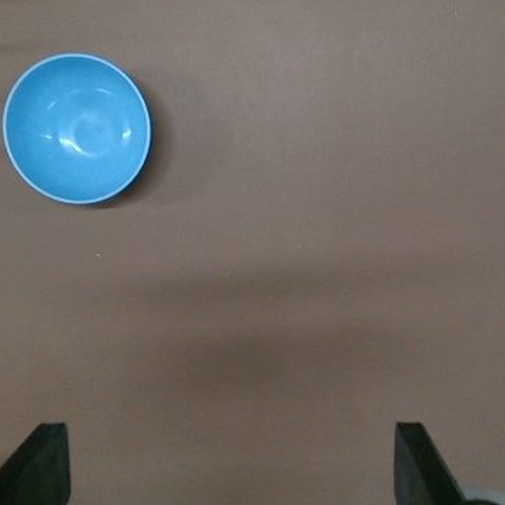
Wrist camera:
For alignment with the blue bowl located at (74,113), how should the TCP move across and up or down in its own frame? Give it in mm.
176 left, then 138 up
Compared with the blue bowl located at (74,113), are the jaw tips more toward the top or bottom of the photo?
bottom
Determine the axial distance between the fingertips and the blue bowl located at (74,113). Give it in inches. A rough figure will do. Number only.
15
